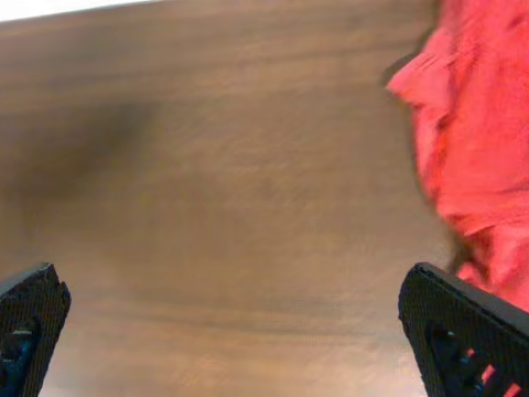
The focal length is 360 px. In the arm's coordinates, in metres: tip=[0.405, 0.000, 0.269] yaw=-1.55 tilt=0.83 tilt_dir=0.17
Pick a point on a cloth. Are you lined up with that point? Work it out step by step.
Cloth: pixel (490, 86)
Where the gripper would land, going straight down: (279, 339)
Offset right in the image ~ 0.214 m
Offset up in the image ~ 0.222 m
Image right, in the arm's axes = (cos(yaw), sin(yaw)) = (cos(-1.55), sin(-1.55)) = (0.021, -1.000)
Image up, in the arm's axes = (-sin(yaw), cos(yaw)) = (1.000, 0.021)
Move = offset right * image right + offset up * image up = 0.214 * (0.021, -1.000) + 0.222 * (1.000, 0.021) = (0.226, -0.209) m
Target = tip + move = (0.405, 0.000) + (0.226, -0.209) = (0.631, -0.209) m
Distance to move = sqrt(0.226**2 + (-0.209)**2) = 0.308 m
Lined up (within 0.02 m)? 0.308 >= 0.02, so no
